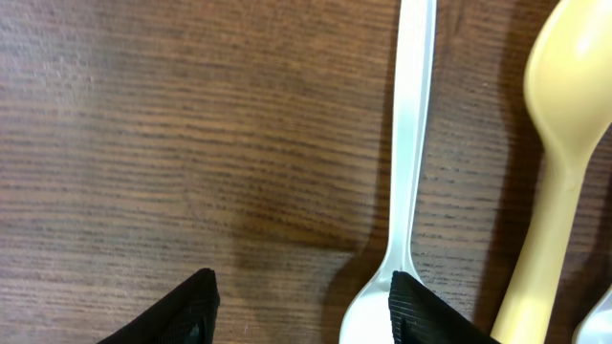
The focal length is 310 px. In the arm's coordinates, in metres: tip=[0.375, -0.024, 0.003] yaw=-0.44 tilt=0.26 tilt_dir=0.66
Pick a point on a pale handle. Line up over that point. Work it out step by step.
Pale handle: pixel (523, 315)
Going straight down, the gripper lands at: (297, 263)
Error right in the image ≈ 0.077 m
Error up in the image ≈ -0.018 m
Image right, in the arm's axes = (cos(yaw), sin(yaw)) = (cos(-0.44), sin(-0.44)) = (0.905, -0.426)
Image up, in the arm's axes = (-sin(yaw), cos(yaw)) = (0.426, 0.905)
Move = error right × image right + error up × image up = 0.077 × (0.905, -0.426) + (-0.018) × (0.426, 0.905) = (0.062, -0.049) m
Goal = tip + move = (0.375, -0.024) + (0.062, -0.049) = (0.437, -0.073) m
Distance to move = √(0.062² + (-0.049)²) = 0.079 m
Lined up to begin with (within 0.02 m)? 0.079 ≥ 0.02, so no
